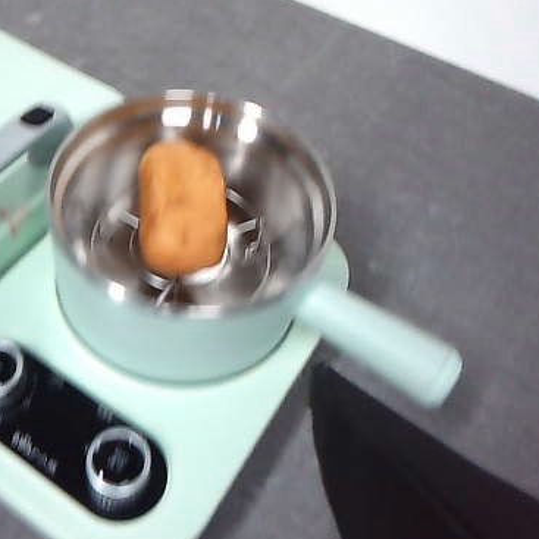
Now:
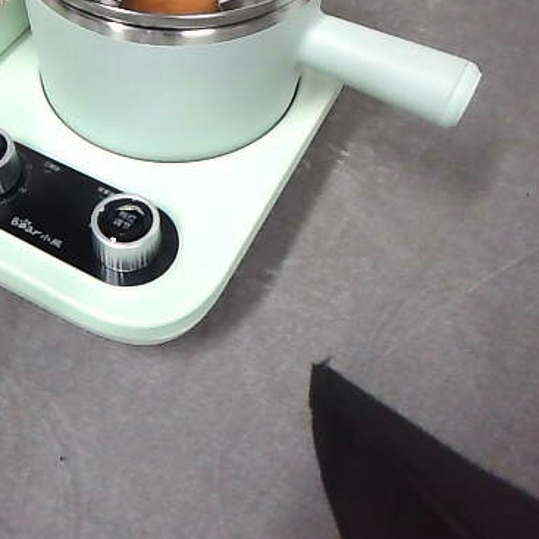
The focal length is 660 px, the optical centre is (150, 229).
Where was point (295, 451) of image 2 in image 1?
out of view
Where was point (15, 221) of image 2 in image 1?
[16, 435]
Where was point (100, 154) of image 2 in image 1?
[103, 369]
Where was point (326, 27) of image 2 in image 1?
[322, 294]
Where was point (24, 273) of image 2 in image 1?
[18, 498]
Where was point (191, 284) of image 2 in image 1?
[174, 527]
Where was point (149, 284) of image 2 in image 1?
[135, 521]
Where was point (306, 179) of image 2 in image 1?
[297, 390]
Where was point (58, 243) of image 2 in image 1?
[53, 463]
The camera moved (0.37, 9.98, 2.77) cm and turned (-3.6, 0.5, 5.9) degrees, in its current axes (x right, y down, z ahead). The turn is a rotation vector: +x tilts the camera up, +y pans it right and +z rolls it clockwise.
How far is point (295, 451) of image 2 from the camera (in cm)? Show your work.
Match in image 1: out of view, so can't triangulate
Depth by eye ~ 32.4 cm
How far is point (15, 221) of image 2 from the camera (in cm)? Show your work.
Match in image 1: (16, 435)
Lens distortion: small
Without the rotation = (16, 435) rotated by (3.6, -0.5, -5.9) degrees = (32, 403)
Shift in y = 403 - 221 = 182 px
Pixels from centre = 403 - 229 = 174 px
Depth = (focal length * move down - pixels from centre * move ahead) / shift = (660 * 9.98 - 174 * 2.77) / 182 = (6586.8 - 481.98) / 182 = 6104.82 / 182 = 33.5 cm
